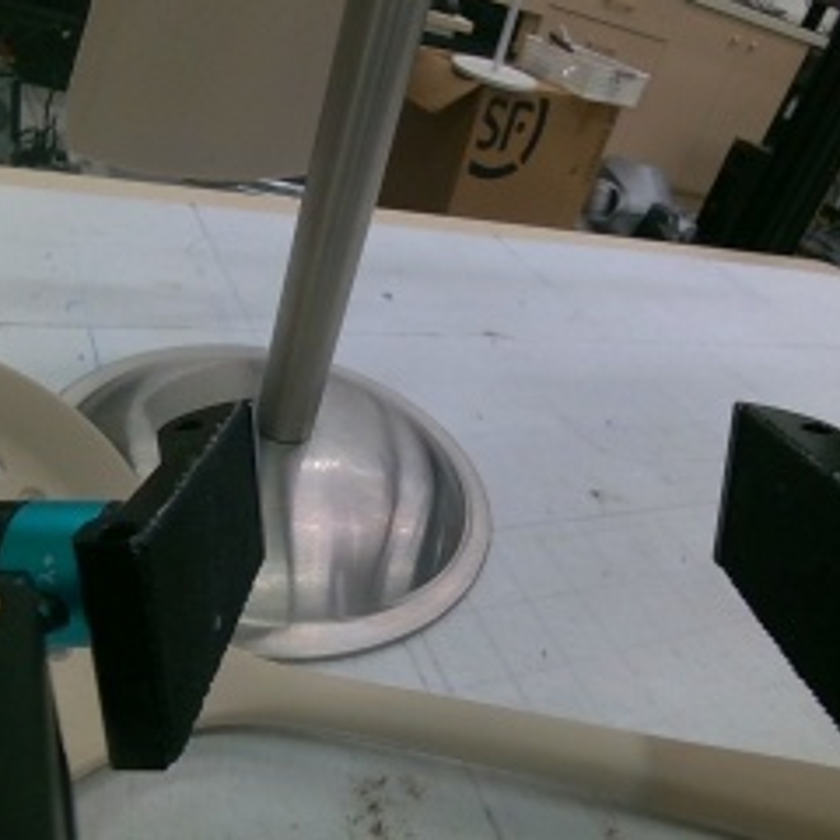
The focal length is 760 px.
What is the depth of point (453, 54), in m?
1.807
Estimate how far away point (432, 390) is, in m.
0.322
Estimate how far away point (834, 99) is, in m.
1.415
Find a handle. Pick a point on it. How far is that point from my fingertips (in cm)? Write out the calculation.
Where the fingertips would meet: at (485, 469), depth ≈ 11.4 cm
Handle: at (747, 796), depth ≈ 18.0 cm
Ahead = object depth − fingertip depth = 18.0 − 11.4 = 6.6 cm
Right of the fingertips ≈ 6.8 cm
Down from the fingertips ≈ 8.2 cm
Total distance = √(ahead² + right² + down²) = √(6.6² + 6.8² + 8.2²) = 12.5 cm
